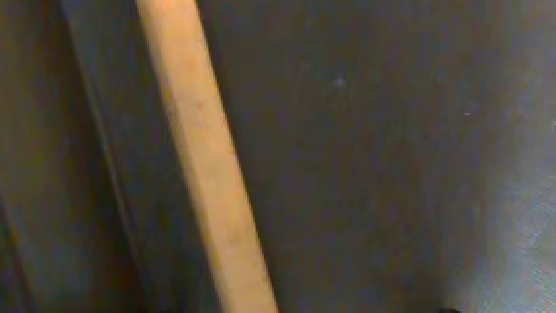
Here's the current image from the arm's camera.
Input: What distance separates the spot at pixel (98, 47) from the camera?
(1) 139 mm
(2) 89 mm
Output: (2) 89 mm
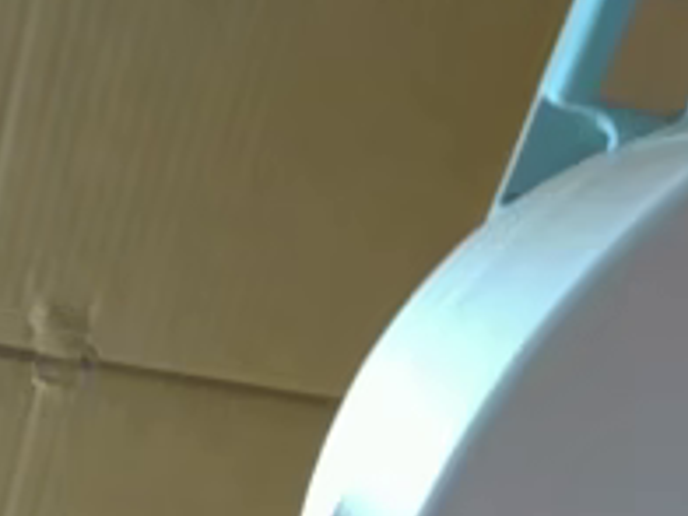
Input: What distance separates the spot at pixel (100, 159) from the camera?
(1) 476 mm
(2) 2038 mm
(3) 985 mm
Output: (1) 476 mm
